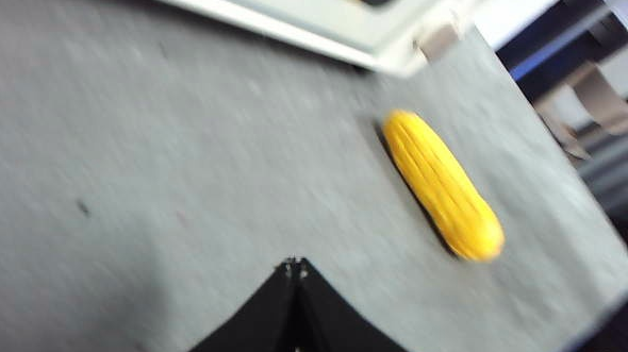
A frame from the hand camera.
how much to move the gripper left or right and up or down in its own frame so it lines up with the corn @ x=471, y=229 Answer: 12.8 cm to the right and 9.0 cm down
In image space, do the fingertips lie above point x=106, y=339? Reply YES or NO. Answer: YES
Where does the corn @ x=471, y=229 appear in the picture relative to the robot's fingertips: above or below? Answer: above
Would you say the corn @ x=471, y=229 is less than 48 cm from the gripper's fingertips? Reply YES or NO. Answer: YES
